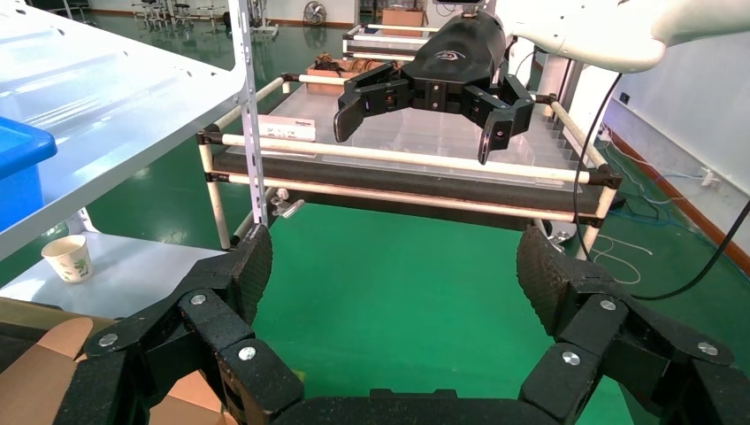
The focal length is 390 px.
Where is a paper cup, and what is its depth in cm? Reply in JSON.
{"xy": [66, 258], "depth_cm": 76.1}
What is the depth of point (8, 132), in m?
0.306
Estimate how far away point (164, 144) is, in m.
0.449
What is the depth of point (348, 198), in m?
1.038
